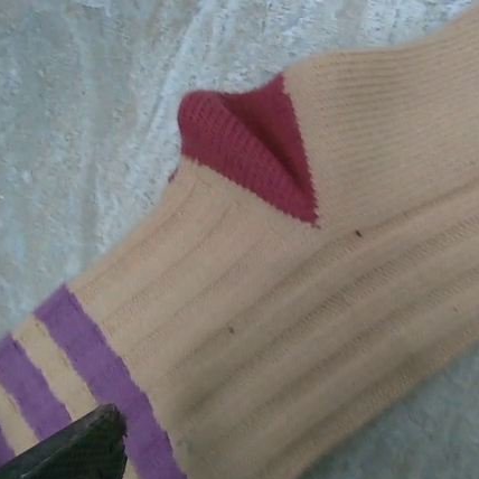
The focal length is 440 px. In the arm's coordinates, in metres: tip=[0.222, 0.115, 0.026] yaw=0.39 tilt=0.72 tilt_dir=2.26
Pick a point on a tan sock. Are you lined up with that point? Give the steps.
Tan sock: at (372, 209)
Spot straight below the gripper: (327, 422)
Gap right in the image ≈ 0.014 m
Gap up in the image ≈ 0.052 m
Image right, in the arm's axes = (cos(yaw), sin(yaw)) = (cos(0.39), sin(0.39)) = (0.925, 0.380)
Image up, in the arm's axes = (-sin(yaw), cos(yaw)) = (-0.380, 0.925)
Move = gap right × image right + gap up × image up = 0.014 × (0.925, 0.380) + 0.052 × (-0.380, 0.925) = (-0.007, 0.053) m
Target = tip + move = (0.222, 0.115) + (-0.007, 0.053) = (0.215, 0.168) m
Length of the move = √((-0.007)² + 0.053²) = 0.053 m
Lined up (within 0.02 m)? 0.053 ≥ 0.02, so no
